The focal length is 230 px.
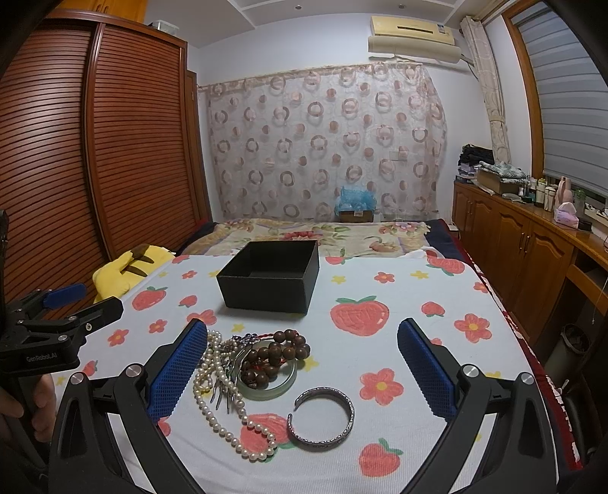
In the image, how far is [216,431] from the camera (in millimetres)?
164

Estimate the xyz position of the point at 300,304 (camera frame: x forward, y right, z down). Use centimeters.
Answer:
(31.1, -0.3, 6.5)

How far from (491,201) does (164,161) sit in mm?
2118

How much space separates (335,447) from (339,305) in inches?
7.93

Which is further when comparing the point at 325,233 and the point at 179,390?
the point at 325,233

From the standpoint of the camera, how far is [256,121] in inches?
76.98

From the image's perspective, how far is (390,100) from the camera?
1656 mm

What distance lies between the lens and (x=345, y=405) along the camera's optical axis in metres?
0.18

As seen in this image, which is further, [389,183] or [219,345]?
[389,183]

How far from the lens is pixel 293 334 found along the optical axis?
26.0cm

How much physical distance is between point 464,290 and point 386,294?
13.6 cm

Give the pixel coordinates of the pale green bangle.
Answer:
(281, 388)

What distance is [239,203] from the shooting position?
235.0 cm

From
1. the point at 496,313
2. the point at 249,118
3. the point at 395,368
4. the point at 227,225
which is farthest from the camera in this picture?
the point at 249,118

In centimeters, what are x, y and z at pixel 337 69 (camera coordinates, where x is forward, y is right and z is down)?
(161.8, 31.5, -171.1)

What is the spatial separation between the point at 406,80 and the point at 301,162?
1314 mm

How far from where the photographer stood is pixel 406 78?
4.973 feet

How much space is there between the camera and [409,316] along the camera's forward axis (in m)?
0.28
